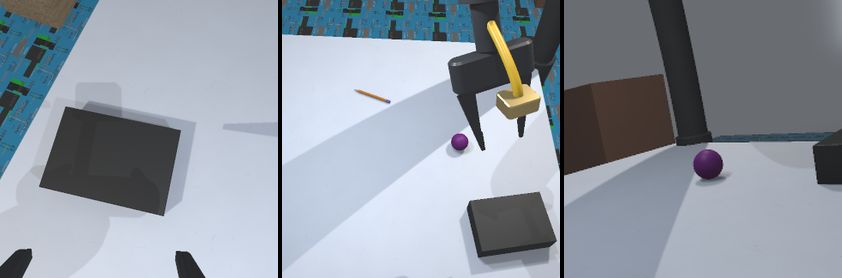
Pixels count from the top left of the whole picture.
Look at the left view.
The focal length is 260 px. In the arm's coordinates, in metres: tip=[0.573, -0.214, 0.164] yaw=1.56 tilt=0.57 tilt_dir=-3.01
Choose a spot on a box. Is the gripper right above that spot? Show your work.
Box: pixel (112, 161)
Where the gripper would land: (135, 226)
Gap right in the image ≈ -0.031 m
Gap up in the image ≈ 0.081 m
Image right, in the arm's axes = (cos(yaw), sin(yaw)) = (cos(1.56), sin(1.56)) = (0.011, 1.000)
Image up, in the arm's axes = (-sin(yaw), cos(yaw)) = (-1.000, 0.011)
Move = gap right × image right + gap up × image up = -0.031 × (0.011, 1.000) + 0.081 × (-1.000, 0.011) = (-0.081, -0.030) m
Target = tip + move = (0.573, -0.214) + (-0.081, -0.030) = (0.492, -0.244) m
Length of the move = √((-0.081)² + (-0.030)²) = 0.086 m
Lined up (within 0.02 m)? 0.086 ≥ 0.02, so no
